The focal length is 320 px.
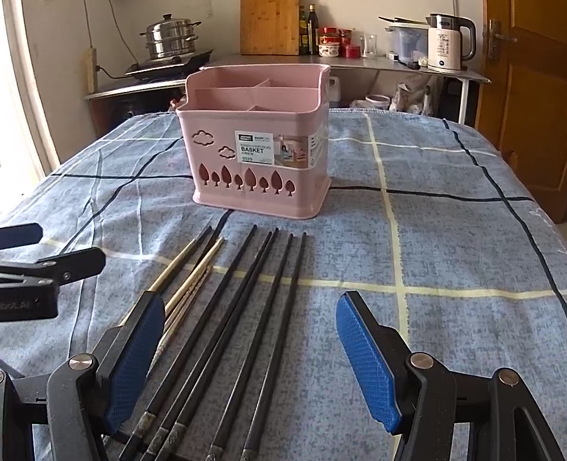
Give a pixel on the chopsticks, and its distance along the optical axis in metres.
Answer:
(224,337), 0.207 metres

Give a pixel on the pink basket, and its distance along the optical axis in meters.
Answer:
(258, 142), 0.289 meters

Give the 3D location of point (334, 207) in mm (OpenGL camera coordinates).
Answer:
(53, 23, -334)

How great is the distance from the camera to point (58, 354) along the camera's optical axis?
0.605ft

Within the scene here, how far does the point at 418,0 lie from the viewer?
1.19m

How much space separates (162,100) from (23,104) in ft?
2.25

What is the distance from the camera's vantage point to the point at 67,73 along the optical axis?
3.613 ft

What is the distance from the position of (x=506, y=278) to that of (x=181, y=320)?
271mm

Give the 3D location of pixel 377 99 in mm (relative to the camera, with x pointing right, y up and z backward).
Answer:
(487, 649, -1476)

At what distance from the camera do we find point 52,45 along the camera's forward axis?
3.177 ft

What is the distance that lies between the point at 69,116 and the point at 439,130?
148.5cm

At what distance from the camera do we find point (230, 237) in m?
0.30

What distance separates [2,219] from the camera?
0.34 meters

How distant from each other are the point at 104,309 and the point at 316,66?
313 millimetres

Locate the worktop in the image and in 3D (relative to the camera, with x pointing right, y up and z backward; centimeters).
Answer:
[459, 257], at (15.7, -2.5, -25.5)

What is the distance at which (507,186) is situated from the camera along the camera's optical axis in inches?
13.65

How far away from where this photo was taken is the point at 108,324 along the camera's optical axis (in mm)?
213

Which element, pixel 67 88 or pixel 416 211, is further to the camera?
pixel 67 88

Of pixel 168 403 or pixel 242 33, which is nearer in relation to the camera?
pixel 168 403

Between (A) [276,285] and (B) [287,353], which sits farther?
(A) [276,285]
